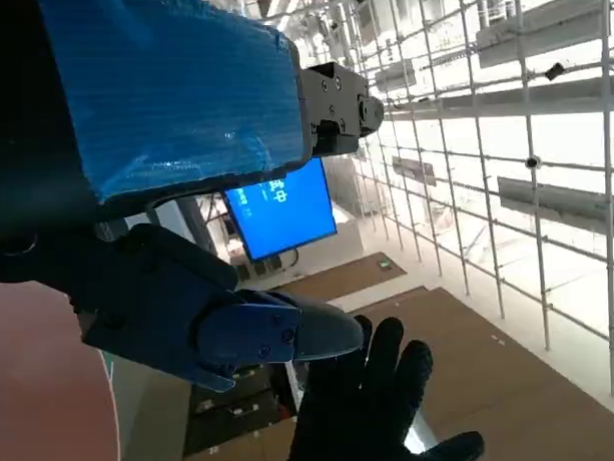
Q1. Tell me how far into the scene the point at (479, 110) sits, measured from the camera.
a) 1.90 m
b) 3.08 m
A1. b

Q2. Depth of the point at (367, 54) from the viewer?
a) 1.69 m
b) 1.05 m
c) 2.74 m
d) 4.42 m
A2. d

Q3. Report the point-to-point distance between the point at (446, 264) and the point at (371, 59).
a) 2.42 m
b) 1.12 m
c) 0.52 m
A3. a

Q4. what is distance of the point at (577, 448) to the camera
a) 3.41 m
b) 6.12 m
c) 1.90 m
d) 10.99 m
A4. c

